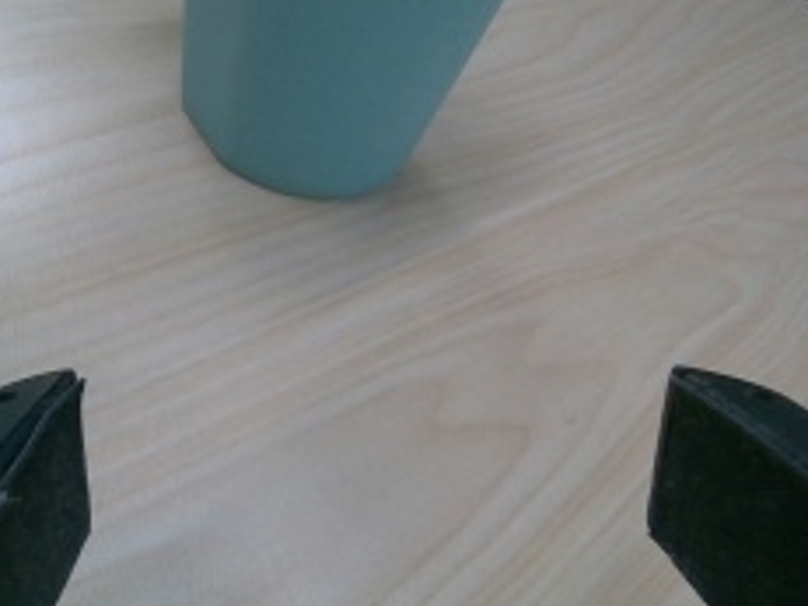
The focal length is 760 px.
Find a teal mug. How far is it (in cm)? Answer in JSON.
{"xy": [337, 29], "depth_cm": 17.1}
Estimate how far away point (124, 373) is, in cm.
16.4
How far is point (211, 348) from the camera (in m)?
0.175
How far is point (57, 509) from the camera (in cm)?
8.6
